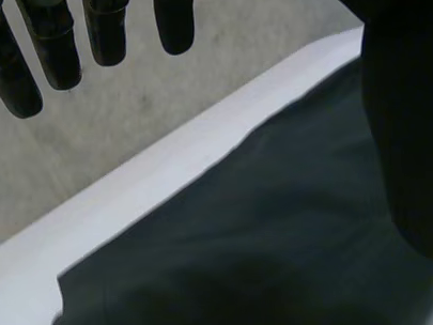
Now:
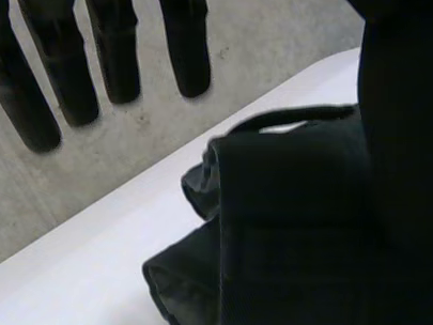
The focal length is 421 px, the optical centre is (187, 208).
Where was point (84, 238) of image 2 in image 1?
[97, 207]
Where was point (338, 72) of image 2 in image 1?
[325, 55]
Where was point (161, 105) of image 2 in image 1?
[162, 87]
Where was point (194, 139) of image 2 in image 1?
[192, 119]
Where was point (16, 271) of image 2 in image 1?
[35, 237]
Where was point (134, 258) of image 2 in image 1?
hidden
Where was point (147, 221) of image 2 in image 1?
[154, 190]
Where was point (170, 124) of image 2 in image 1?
[170, 104]
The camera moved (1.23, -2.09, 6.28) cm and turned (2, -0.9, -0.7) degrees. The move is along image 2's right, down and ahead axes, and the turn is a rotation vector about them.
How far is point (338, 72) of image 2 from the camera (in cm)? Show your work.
Match in image 1: (325, 55)
Lens distortion: small
Without the rotation = (325, 55) rotated by (-2, 0.9, 0.7) degrees = (332, 72)
Disparity in x = 332 − 338 = -6 px, too small to triangulate
Depth ≈ 69.9 cm
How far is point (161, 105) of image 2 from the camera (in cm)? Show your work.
Match in image 1: (162, 87)
Lens distortion: small
Without the rotation = (162, 87) rotated by (-2, 0.9, 0.7) degrees = (170, 103)
Disparity in x = 170 − 161 = 9 px, too small to triangulate
Depth ≈ 71.8 cm
